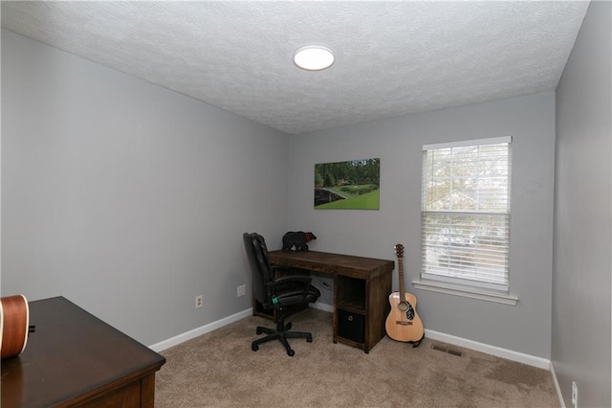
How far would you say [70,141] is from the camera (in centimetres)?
204

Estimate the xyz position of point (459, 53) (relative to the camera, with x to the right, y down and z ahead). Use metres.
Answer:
(0.98, -0.97, 1.89)

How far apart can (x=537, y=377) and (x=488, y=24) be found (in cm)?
255

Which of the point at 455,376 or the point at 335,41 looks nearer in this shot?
the point at 335,41

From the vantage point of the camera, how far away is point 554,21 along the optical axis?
61.0 inches

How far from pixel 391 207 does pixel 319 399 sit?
1960mm

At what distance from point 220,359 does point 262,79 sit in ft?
7.61

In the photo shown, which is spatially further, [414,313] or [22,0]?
[414,313]

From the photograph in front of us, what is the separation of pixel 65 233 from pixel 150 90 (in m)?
1.29

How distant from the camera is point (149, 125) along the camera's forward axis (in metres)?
2.49

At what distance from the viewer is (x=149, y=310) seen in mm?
2504

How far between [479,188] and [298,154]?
218cm

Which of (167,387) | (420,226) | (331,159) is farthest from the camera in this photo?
(331,159)

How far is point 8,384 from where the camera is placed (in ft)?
2.57

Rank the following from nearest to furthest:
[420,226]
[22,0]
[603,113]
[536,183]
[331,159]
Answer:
[603,113]
[22,0]
[536,183]
[420,226]
[331,159]

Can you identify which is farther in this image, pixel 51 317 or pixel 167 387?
pixel 167 387

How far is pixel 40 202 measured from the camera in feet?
6.27

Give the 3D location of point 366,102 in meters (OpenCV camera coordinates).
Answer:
(0.57, -0.96, 2.78)

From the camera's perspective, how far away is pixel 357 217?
346 cm

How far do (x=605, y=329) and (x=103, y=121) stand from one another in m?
3.10

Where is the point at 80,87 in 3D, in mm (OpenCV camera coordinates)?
(-1589, -820, 2078)

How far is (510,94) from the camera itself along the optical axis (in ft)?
8.23

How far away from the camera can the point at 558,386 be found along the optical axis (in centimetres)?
206
